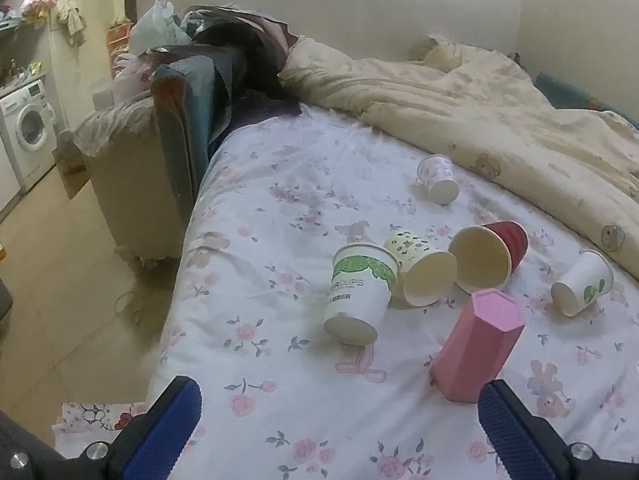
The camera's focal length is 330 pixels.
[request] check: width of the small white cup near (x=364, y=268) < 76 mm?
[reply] Yep.
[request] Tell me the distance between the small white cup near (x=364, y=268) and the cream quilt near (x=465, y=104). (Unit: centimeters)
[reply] Roughly 79.0 cm.
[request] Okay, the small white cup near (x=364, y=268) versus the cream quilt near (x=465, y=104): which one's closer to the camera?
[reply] The small white cup.
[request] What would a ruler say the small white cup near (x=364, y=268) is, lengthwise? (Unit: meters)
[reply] Roughly 0.099 m.
